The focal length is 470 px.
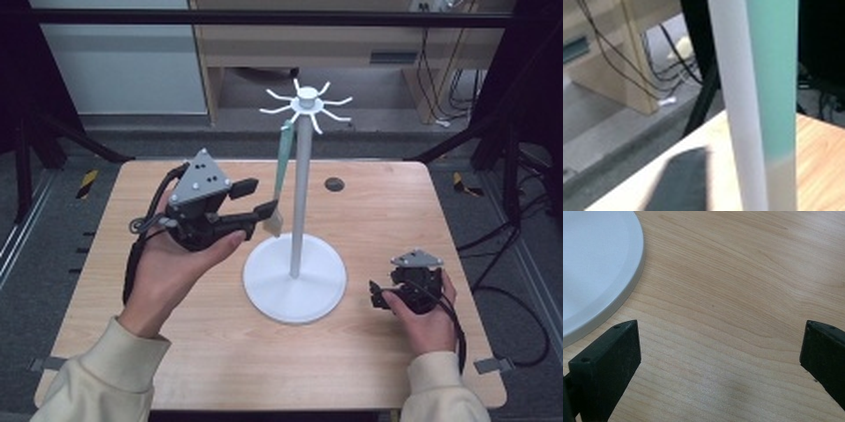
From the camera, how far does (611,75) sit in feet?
6.15

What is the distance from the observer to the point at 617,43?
1666 mm

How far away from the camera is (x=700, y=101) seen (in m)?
1.50

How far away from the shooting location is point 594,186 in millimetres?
1534

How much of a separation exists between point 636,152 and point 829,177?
117.1 cm

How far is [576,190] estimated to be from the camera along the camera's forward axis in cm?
152.7

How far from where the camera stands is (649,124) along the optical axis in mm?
1783

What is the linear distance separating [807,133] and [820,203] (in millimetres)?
138

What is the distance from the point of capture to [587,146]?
1.73 metres

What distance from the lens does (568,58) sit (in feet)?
5.14

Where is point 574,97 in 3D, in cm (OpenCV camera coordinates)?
(-54.6, -3.1, 205.2)

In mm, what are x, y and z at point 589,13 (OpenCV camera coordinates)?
(-360, -289, 1561)

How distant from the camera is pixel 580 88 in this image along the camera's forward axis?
2116 millimetres

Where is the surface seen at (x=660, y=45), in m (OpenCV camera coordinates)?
(-0.177, -0.244, 1.999)
